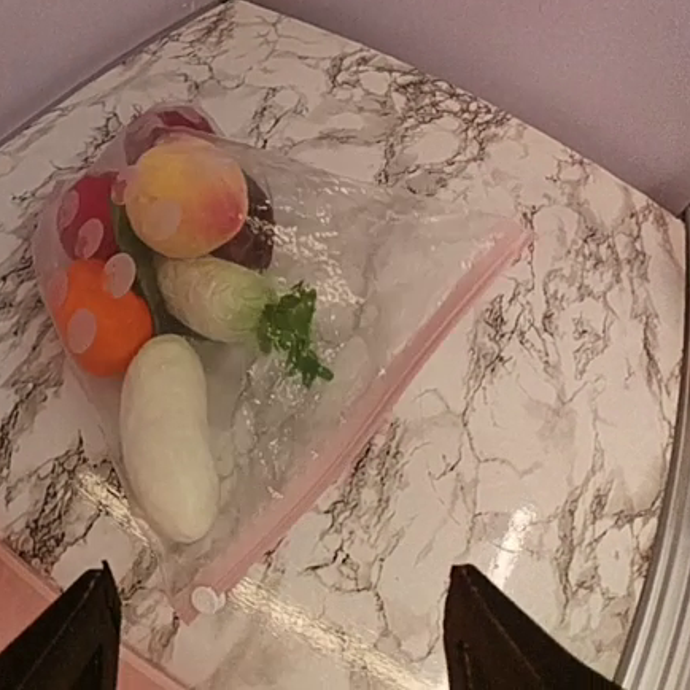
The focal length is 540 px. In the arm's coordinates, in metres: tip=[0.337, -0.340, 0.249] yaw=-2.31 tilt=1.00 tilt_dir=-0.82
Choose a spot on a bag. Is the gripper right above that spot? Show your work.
Bag: at (250, 301)
Where the gripper would land: (238, 616)
Gap right in the image: about 0.001 m
Gap up in the image: about 0.178 m
Image right, in the arm's axes = (cos(yaw), sin(yaw)) = (cos(-2.31), sin(-2.31)) = (-0.674, -0.739)
Image up, in the arm's axes = (-sin(yaw), cos(yaw)) = (0.739, -0.674)
Move = gap right * image right + gap up * image up = 0.001 * (-0.674, -0.739) + 0.178 * (0.739, -0.674) = (0.131, -0.121) m
Target = tip + move = (0.337, -0.340) + (0.131, -0.121) = (0.468, -0.461) m
Length of the move = sqrt(0.131^2 + (-0.121)^2) = 0.178 m
Lined up (within 0.02 m)? 0.178 >= 0.02, so no
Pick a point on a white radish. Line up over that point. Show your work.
White radish: at (164, 423)
Where the gripper would land: (238, 616)
Gap right in the image: about -0.044 m
Gap up in the image: about 0.100 m
Image right, in the arm's axes = (cos(yaw), sin(yaw)) = (cos(-2.31), sin(-2.31)) = (-0.674, -0.739)
Image up, in the arm's axes = (-sin(yaw), cos(yaw)) = (0.739, -0.674)
Move = gap right * image right + gap up * image up = -0.044 * (-0.674, -0.739) + 0.100 * (0.739, -0.674) = (0.104, -0.035) m
Target = tip + move = (0.337, -0.340) + (0.104, -0.035) = (0.441, -0.375) m
Length of the move = sqrt(0.104^2 + (-0.035)^2) = 0.110 m
Lined up before moving (within 0.02 m)? 0.110 >= 0.02, so no
